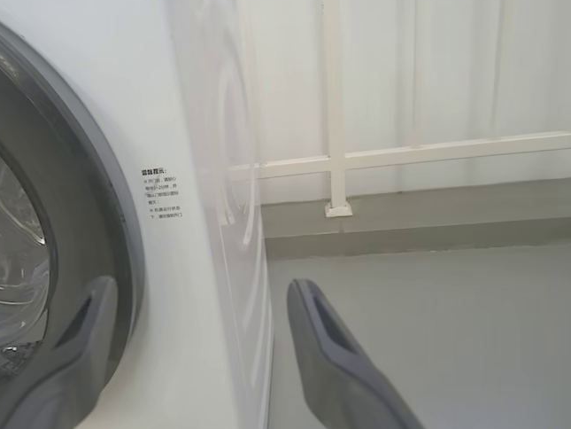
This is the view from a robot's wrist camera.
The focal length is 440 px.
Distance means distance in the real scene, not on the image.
direct distance point x=343, y=0–point x=505, y=207:
680 mm.
point x=505, y=207 depth (from camera):
1272 mm.
straight-line distance point x=25, y=120 to point x=191, y=188:
141 mm.
